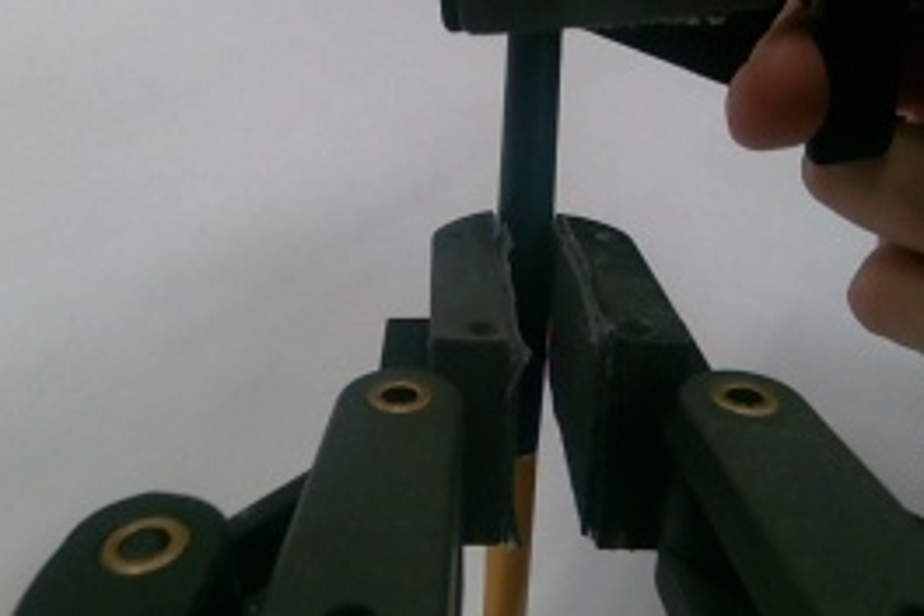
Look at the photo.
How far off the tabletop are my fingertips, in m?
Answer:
0.095 m.
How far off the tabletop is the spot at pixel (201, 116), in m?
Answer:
0.000 m.
